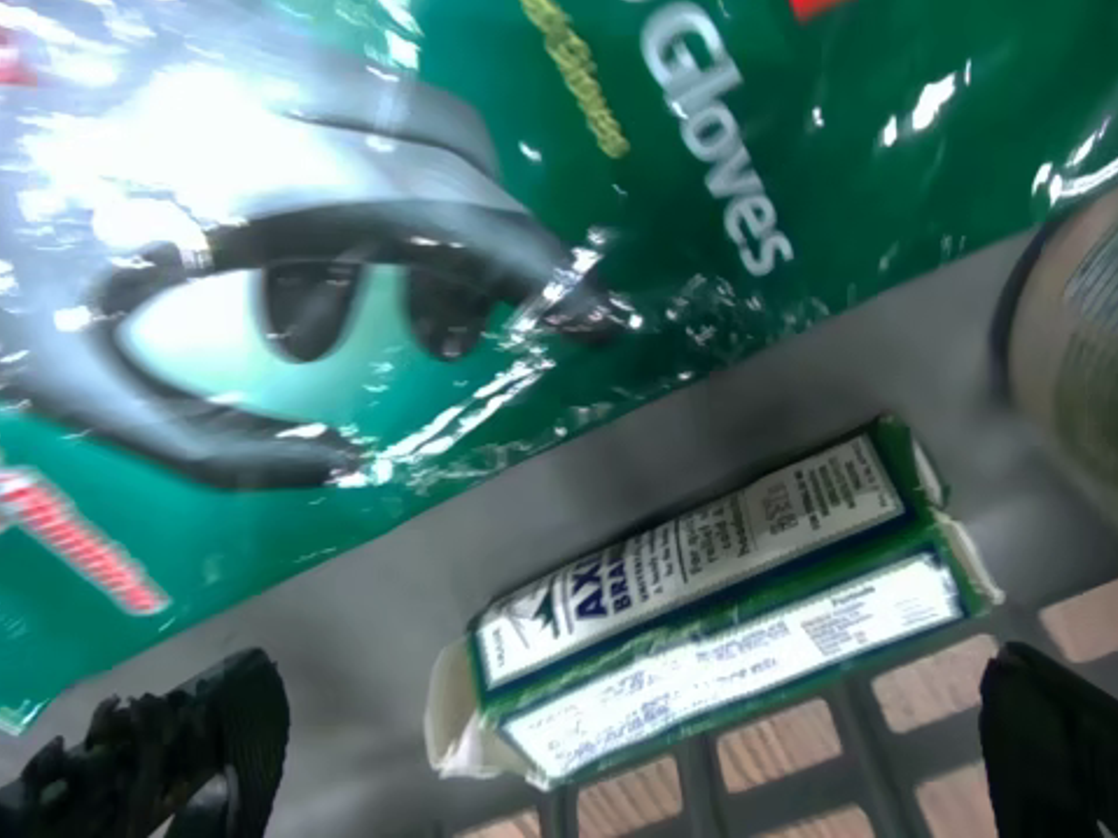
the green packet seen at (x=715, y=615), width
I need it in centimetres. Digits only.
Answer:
3.9
